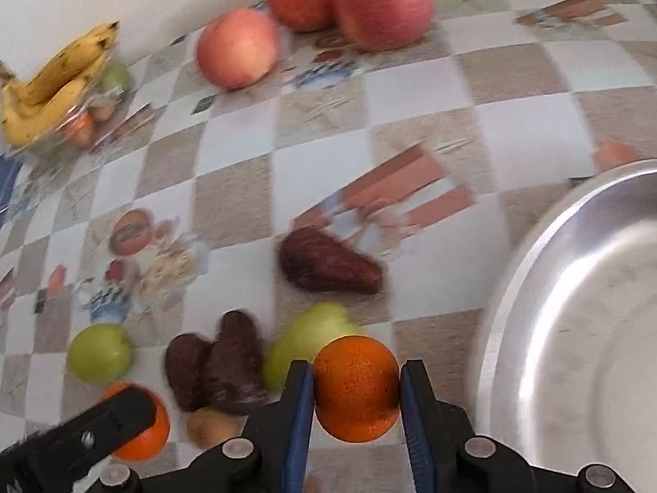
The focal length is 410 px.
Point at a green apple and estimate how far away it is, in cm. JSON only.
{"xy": [304, 339], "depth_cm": 17.8}
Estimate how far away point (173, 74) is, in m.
0.376
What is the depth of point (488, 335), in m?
0.155
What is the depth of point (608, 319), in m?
0.169
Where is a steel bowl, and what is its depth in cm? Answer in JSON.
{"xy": [605, 277], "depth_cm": 17.6}
